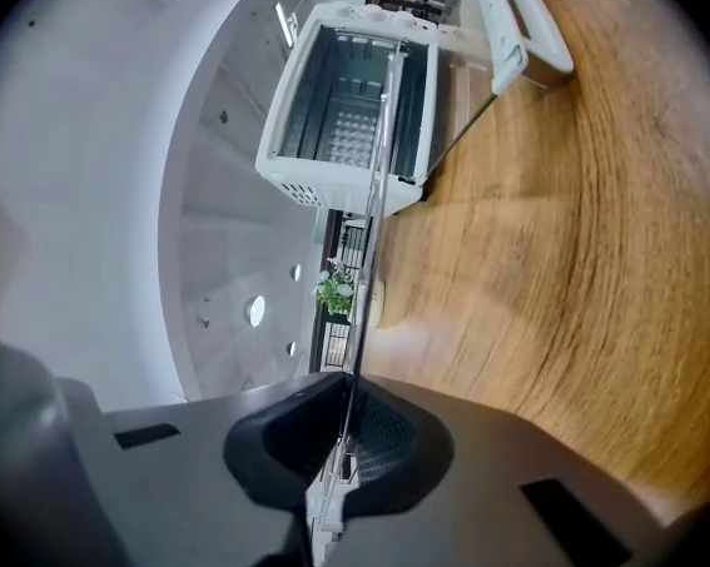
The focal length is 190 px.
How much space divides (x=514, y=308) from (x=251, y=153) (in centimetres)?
471.6

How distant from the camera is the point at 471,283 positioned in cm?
16.4

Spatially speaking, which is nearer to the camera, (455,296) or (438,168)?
(455,296)

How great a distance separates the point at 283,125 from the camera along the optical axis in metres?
0.23

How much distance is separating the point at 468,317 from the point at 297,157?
358mm

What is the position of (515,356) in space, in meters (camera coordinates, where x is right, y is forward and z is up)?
(0.109, 0.103, -0.050)

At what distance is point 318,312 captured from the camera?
112.4 cm

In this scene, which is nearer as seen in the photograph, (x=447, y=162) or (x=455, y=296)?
(x=455, y=296)

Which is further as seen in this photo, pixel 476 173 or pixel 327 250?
pixel 327 250

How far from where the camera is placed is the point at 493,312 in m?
0.13

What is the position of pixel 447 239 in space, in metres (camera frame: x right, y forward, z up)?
(0.115, 0.217, 0.053)

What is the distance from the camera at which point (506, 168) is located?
123mm

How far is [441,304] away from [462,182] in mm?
148

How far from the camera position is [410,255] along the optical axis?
0.34 metres

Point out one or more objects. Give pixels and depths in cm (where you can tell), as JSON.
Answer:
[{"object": "wire rack", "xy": [372, 199]}, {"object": "toaster oven", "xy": [351, 112], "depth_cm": 41.9}]

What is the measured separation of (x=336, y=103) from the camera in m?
0.41

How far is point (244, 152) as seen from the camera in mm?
2948
